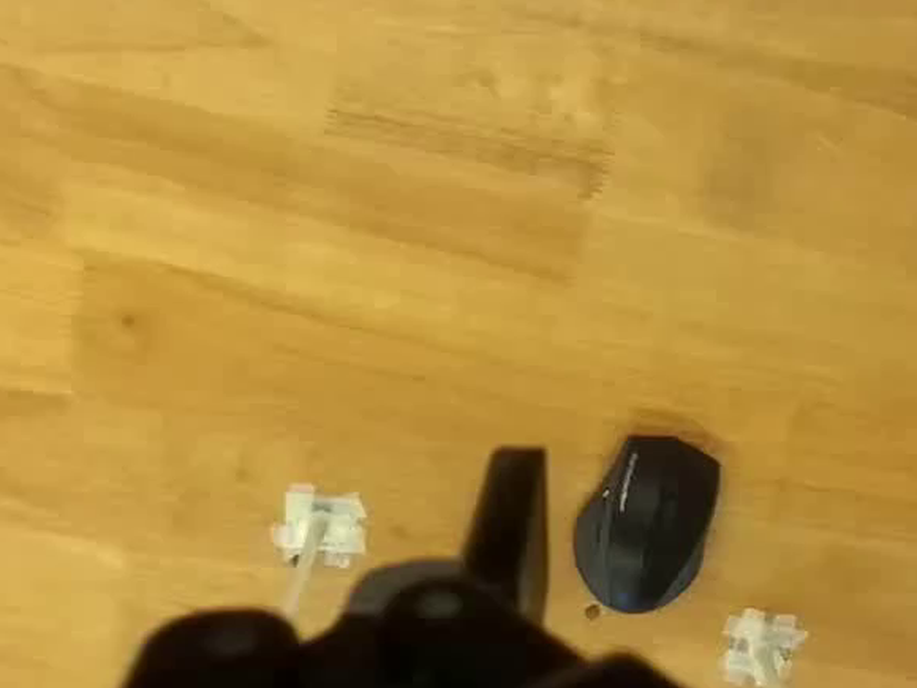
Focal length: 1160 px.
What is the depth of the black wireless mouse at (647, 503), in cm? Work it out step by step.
Physical size ≈ 9.9 cm
Endpoints: (623, 610), (662, 437)
Size in the image = √((662 - 623)² + (610 - 437)²) = 177 px
Distance = focal length × physical size / size in the image = 1160 × 9.9 / 177 = 64.9 cm
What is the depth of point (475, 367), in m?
0.59
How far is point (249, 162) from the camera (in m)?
0.55
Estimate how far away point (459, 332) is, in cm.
58.7
